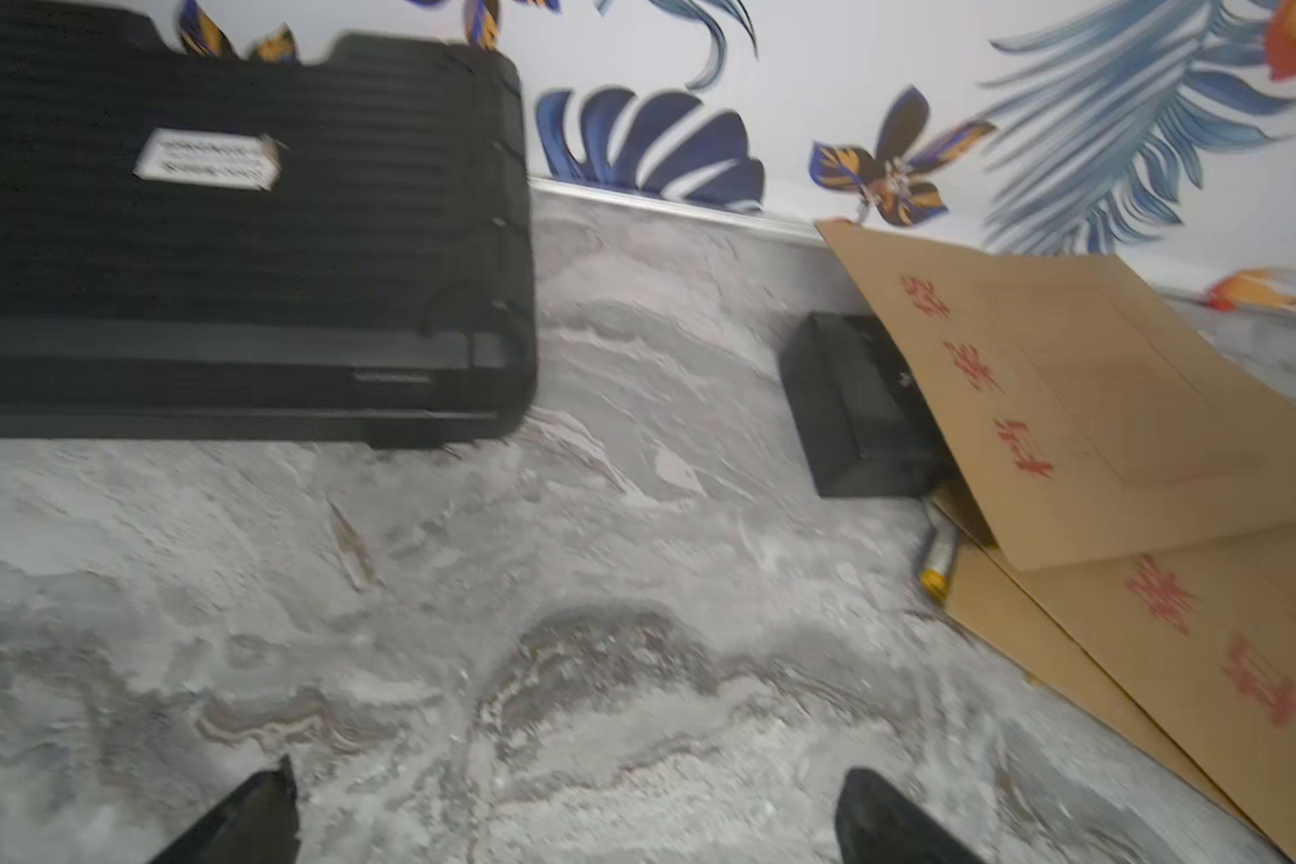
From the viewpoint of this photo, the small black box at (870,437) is 13in away.
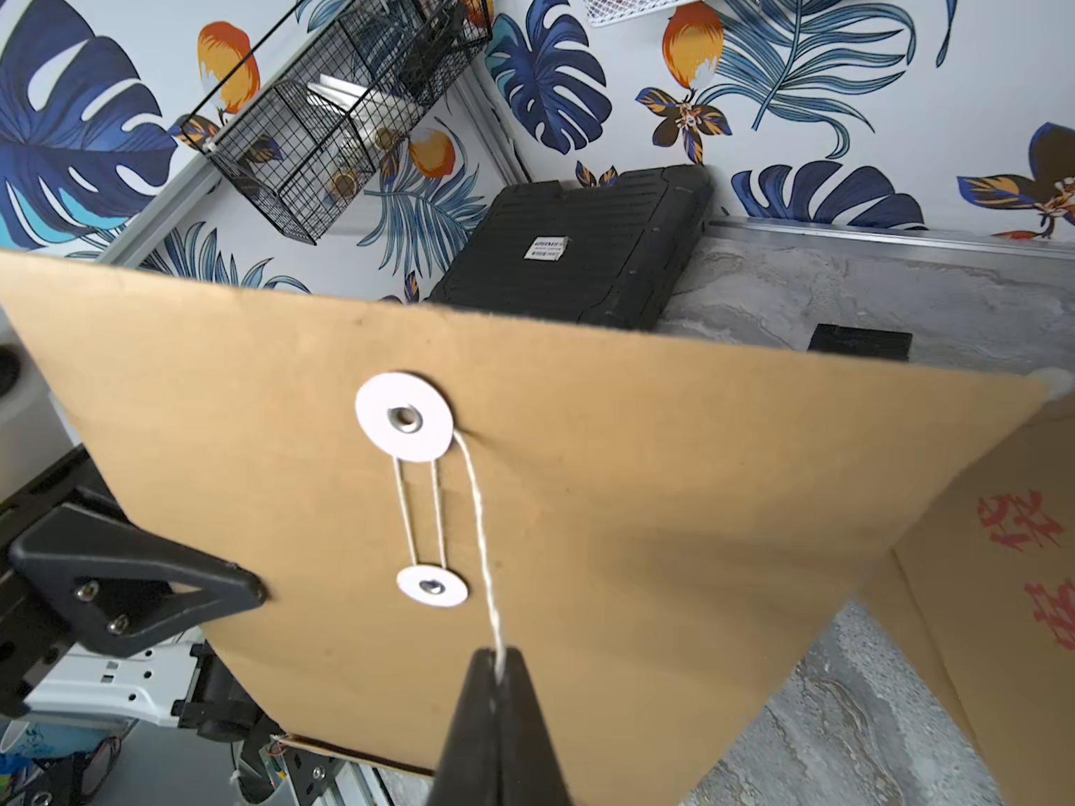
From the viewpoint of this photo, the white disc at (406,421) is 5in away.
